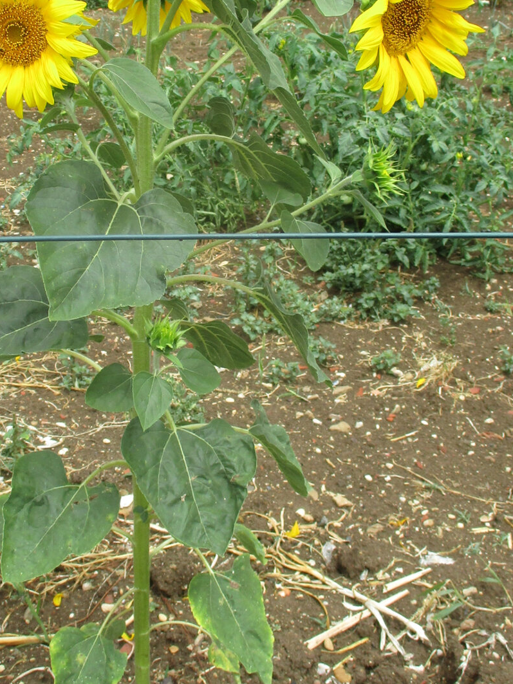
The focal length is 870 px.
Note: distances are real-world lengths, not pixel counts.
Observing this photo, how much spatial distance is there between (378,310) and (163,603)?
127 centimetres

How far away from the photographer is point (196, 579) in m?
1.44

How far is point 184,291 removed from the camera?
2.87 m

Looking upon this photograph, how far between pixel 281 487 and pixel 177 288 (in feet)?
3.04

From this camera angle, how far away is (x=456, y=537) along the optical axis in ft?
7.05

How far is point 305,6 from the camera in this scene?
5.66m

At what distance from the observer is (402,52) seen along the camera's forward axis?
1088 millimetres

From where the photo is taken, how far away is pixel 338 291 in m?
2.97

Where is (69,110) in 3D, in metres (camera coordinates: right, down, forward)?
(-0.27, -0.33, 1.21)

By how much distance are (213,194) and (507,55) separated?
167 cm

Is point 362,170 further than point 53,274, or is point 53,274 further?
point 362,170

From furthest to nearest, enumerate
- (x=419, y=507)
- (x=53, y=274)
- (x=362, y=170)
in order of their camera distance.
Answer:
1. (x=419, y=507)
2. (x=362, y=170)
3. (x=53, y=274)

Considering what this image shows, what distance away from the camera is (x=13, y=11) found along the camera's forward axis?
1.02 meters

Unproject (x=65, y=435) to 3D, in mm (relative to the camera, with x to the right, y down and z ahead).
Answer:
(-503, 242, 2289)

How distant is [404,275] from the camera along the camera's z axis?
3045mm

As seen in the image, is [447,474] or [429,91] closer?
[429,91]

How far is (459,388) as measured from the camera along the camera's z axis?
260cm

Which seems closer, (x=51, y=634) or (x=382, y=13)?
(x=382, y=13)

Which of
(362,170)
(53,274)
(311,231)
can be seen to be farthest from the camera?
(362,170)

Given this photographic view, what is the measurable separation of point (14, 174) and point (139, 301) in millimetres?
2637

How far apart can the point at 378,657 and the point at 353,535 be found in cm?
31

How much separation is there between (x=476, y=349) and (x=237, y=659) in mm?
1582

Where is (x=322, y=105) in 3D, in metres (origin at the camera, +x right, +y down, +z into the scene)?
(0.24, -0.86, 3.13)
